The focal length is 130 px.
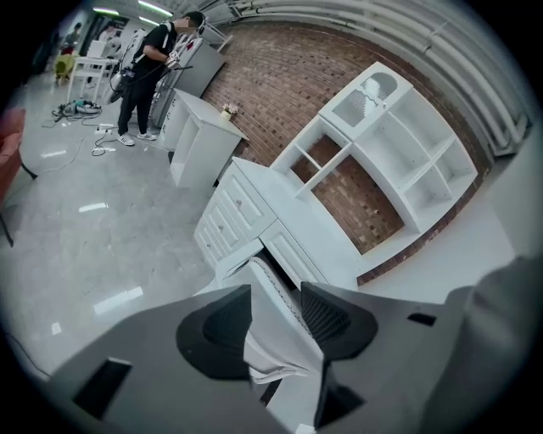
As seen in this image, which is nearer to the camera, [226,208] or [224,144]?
[226,208]

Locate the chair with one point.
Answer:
[264,285]

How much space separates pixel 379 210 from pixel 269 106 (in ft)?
4.687

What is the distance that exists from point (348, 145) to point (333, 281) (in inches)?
29.10

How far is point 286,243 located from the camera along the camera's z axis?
0.545m

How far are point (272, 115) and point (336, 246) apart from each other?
4.356 ft

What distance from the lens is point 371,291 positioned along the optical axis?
33.19 inches

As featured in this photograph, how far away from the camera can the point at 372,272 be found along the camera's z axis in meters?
0.938

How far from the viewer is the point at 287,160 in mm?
920

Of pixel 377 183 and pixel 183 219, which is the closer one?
pixel 377 183

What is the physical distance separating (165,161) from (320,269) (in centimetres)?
183.4

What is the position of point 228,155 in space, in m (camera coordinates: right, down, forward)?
(-0.479, -0.685, 1.244)

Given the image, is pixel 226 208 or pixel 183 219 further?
pixel 183 219

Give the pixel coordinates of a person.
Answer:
(148, 67)

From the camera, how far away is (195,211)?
1107 millimetres

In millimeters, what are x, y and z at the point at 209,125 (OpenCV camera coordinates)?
(-504, -752, 820)

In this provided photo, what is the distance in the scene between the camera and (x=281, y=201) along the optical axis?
654 mm

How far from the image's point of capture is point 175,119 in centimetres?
107.5

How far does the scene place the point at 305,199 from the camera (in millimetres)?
960
